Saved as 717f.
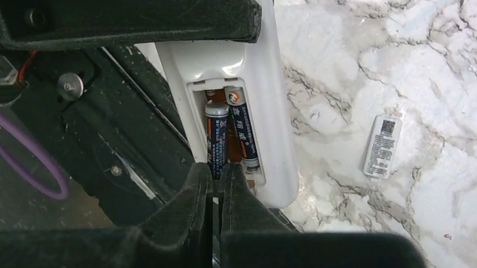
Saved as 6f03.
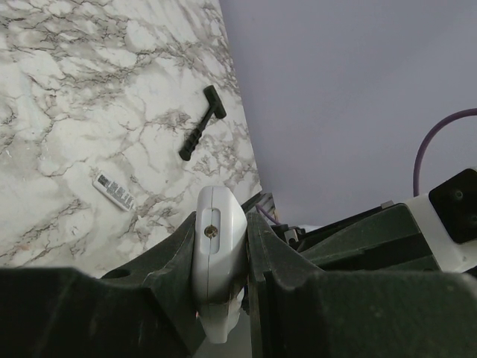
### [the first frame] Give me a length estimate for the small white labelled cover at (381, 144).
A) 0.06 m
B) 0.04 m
A) 0.06 m

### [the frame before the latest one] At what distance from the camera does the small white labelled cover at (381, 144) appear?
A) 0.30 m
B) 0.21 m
A) 0.30 m

